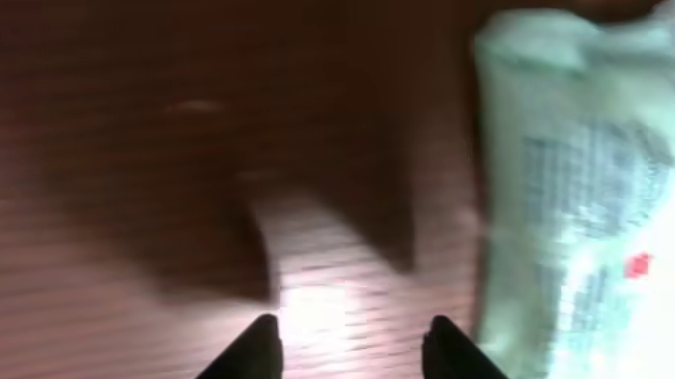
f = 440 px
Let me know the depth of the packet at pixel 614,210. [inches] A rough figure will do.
Estimated at 3 in.
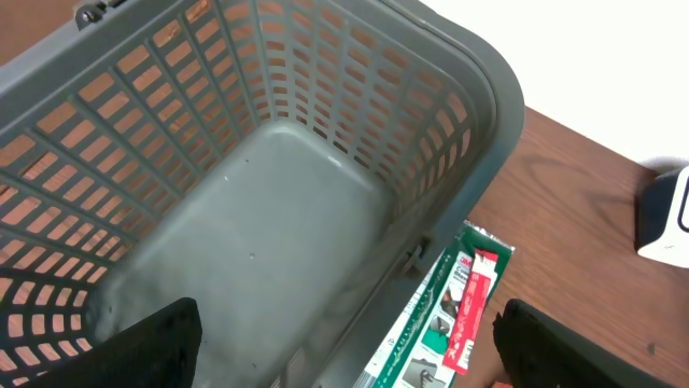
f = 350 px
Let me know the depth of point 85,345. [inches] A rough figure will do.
Estimated at 15 in.
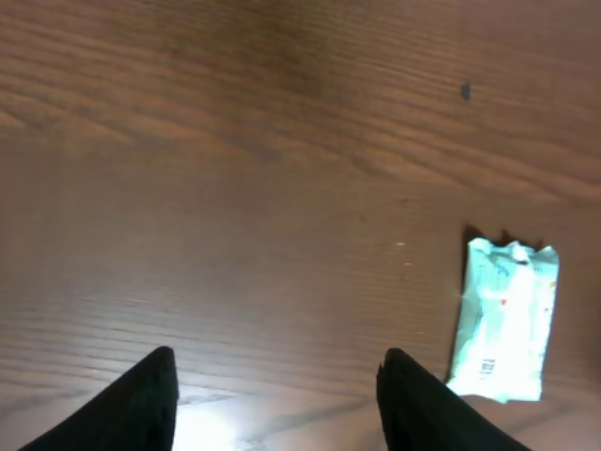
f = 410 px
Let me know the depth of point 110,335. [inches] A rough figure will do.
Estimated at 11 in.
